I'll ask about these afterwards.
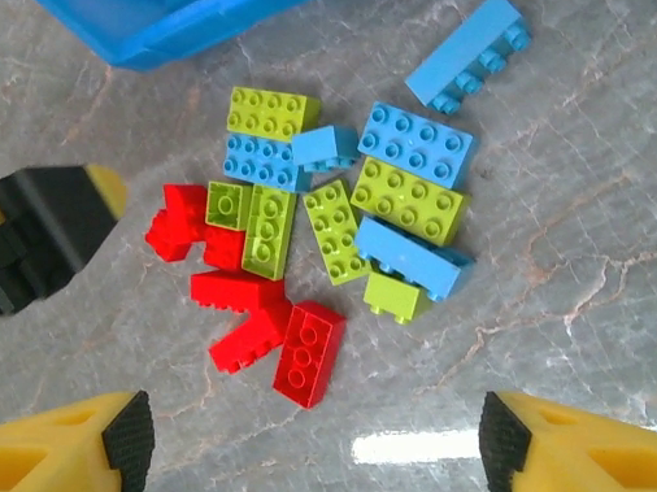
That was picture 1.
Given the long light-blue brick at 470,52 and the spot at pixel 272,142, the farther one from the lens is the spot at pixel 272,142.
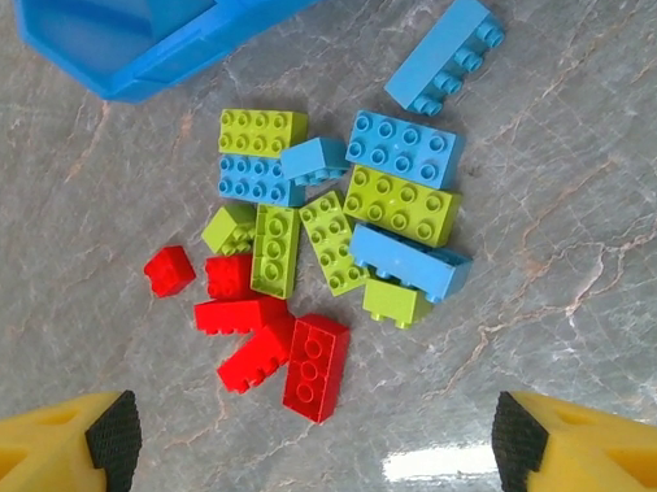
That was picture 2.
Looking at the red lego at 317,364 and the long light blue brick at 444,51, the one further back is the red lego.
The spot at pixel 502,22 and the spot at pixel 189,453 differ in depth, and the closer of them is the spot at pixel 502,22.
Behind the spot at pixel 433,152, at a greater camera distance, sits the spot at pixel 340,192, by 57 mm.
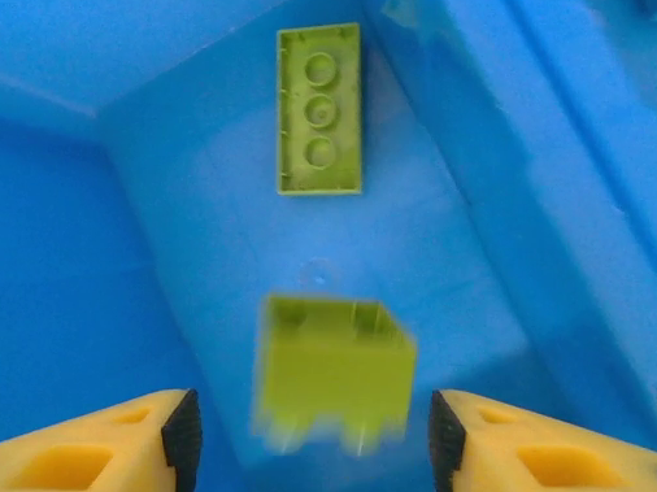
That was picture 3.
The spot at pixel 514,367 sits 191 mm from the camera.
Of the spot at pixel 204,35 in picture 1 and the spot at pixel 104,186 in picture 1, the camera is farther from the spot at pixel 204,35 in picture 1.
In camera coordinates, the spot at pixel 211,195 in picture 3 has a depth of 212 mm.
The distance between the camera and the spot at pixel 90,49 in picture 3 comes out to 178 mm.
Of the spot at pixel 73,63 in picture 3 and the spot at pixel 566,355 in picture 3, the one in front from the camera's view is the spot at pixel 566,355 in picture 3.
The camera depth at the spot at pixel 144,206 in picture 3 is 217 mm.
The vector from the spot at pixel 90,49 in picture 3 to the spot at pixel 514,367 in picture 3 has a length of 195 mm.
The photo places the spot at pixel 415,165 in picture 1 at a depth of 290 mm.
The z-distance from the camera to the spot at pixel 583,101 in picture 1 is 262 mm.
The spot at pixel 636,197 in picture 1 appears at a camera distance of 255 mm.
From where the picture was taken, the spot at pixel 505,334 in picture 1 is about 293 mm away.
